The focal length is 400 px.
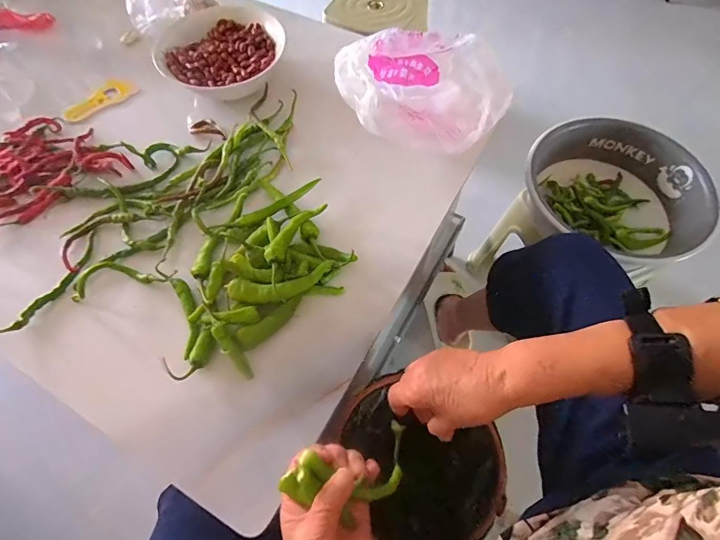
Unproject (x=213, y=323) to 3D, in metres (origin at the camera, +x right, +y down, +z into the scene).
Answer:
(-0.156, 0.057, 0.428)

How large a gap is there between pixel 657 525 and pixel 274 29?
28.86 inches

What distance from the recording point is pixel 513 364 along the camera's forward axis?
1.091 ft

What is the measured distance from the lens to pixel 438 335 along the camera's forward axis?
0.957 metres

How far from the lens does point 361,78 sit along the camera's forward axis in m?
0.503

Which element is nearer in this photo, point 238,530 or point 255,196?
point 238,530

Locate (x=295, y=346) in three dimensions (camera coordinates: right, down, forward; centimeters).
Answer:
(-7.0, 8.3, 43.4)

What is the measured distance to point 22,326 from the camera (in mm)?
455

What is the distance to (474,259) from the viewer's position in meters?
1.056

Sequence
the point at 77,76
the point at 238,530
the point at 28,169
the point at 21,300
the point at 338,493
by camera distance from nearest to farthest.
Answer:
the point at 338,493, the point at 238,530, the point at 21,300, the point at 28,169, the point at 77,76

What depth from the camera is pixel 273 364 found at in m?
0.426

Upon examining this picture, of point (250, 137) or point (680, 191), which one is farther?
point (680, 191)

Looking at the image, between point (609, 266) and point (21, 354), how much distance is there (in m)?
0.718

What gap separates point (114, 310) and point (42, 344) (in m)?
0.080

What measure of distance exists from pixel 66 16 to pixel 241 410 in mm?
964

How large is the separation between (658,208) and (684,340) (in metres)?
0.622

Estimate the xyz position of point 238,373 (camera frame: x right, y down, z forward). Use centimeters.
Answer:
(-12.7, 10.9, 42.0)

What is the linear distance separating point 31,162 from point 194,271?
12.54 inches

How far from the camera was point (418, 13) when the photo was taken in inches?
45.26

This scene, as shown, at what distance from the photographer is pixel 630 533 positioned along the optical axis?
0.249 metres

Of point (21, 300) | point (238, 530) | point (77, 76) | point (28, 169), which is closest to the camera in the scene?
point (238, 530)

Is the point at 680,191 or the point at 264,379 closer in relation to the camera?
the point at 264,379

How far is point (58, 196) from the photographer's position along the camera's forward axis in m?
0.546
